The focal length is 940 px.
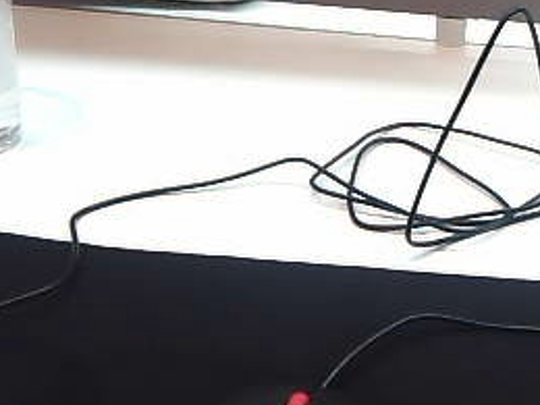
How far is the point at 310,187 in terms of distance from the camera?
49.7cm

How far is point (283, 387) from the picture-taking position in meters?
0.31

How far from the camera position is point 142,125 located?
22.64 inches

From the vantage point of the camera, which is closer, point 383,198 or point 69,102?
point 383,198

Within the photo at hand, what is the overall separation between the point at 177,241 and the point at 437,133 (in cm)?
18.6

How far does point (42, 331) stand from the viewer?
383 millimetres

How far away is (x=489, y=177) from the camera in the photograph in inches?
19.79

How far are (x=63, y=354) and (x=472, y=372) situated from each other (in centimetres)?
15.3

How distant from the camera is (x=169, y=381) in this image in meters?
0.35

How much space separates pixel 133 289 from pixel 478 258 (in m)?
0.15

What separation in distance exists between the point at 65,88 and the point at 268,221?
0.22 m

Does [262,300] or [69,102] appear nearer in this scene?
[262,300]

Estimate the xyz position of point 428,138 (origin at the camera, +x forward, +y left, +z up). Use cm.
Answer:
(55.3, -9.2, 3.8)

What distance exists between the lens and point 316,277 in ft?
1.34

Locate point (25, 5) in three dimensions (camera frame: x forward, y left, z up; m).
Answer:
(0.783, 0.179, 0.145)

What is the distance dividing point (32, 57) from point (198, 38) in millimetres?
112

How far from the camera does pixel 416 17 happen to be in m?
0.76

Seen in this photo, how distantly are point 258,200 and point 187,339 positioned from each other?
12.9cm

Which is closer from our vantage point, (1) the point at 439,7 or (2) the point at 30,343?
(2) the point at 30,343

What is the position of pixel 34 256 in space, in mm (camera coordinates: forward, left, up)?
(433, 100, -24)

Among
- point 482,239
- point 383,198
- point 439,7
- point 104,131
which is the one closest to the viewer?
point 482,239

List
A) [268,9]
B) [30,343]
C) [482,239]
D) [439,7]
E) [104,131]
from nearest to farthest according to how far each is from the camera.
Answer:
1. [30,343]
2. [482,239]
3. [104,131]
4. [439,7]
5. [268,9]

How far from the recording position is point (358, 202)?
47.8cm
